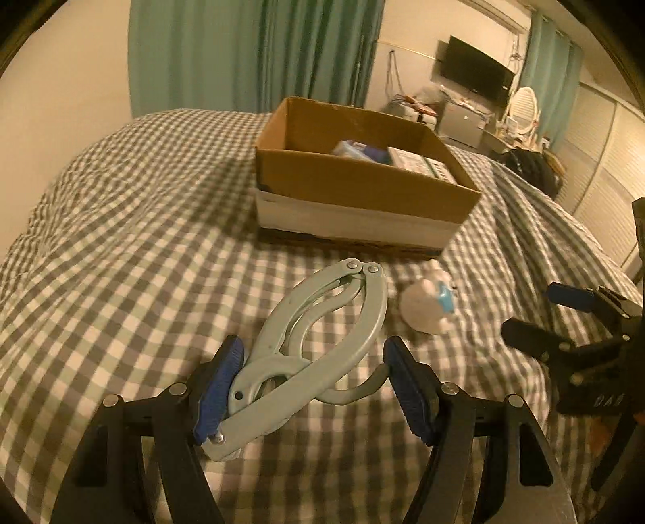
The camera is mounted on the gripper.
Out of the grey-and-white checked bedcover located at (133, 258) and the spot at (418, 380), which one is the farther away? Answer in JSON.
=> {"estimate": "grey-and-white checked bedcover located at (133, 258)"}
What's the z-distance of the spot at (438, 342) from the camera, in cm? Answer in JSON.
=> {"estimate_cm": 19.8}
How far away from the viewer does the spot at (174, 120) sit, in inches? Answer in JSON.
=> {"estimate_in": 14.9}
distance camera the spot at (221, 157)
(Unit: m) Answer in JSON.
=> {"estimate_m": 0.351}
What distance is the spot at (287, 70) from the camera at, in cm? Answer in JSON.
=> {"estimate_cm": 152.5}
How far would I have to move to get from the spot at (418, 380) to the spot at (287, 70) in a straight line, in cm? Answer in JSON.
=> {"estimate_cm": 228.0}
